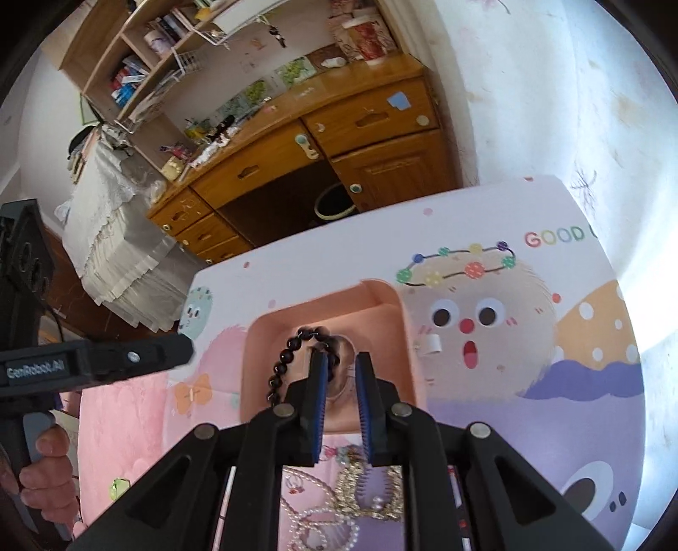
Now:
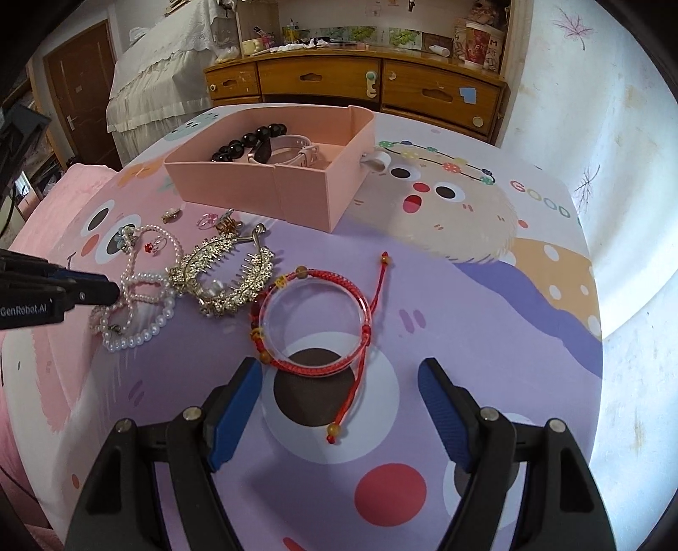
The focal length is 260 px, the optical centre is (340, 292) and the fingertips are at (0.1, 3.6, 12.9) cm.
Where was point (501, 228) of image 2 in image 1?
[544, 324]
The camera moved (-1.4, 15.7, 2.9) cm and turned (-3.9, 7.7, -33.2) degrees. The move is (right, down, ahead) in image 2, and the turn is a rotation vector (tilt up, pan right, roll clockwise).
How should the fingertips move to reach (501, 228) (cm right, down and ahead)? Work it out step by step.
Match in image 1: (544, 324)
Lens distortion: too large to triangulate
Depth ≈ 17.7 cm
Right of the camera ≈ 13.1 cm
Down from the camera ≈ -5.1 cm
Offset = (right, down, depth) - fingertips = (13.1, -5.1, 17.7) - (0.1, 3.6, 12.9) = (13.0, -8.7, 4.8) cm
Is that point where the fingertips would close? no
